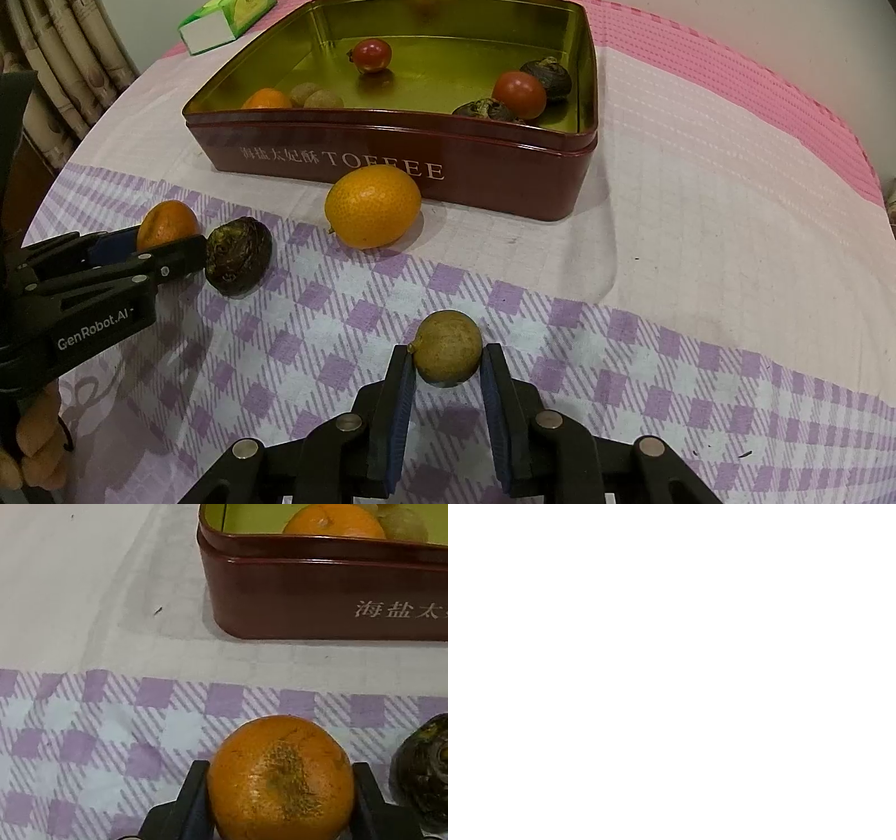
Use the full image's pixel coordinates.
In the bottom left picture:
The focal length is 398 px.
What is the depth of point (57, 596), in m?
0.165
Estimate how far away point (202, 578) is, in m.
0.168
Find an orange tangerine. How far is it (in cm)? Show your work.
Position in the image: (281, 788)
Opposite edges: (207, 789), (354, 789)
Size in pixels = 354 − 207 = 147 px
Real size ≈ 3.8 cm
Depth = focal length × real size ÷ size in pixels = 398 × 3.8 ÷ 147 = 10.3 cm
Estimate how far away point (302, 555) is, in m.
0.115
